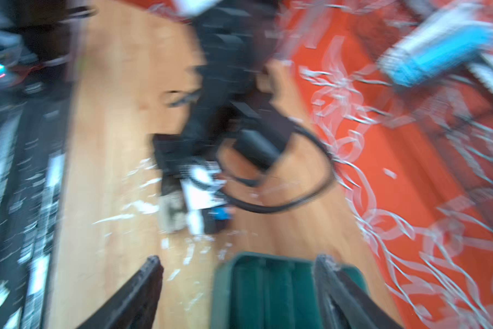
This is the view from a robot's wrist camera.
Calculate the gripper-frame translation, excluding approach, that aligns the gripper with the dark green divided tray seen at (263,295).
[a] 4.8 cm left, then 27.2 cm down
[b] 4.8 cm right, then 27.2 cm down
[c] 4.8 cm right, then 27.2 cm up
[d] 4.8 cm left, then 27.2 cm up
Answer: b
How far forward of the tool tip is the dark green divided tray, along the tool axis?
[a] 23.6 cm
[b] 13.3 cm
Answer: b
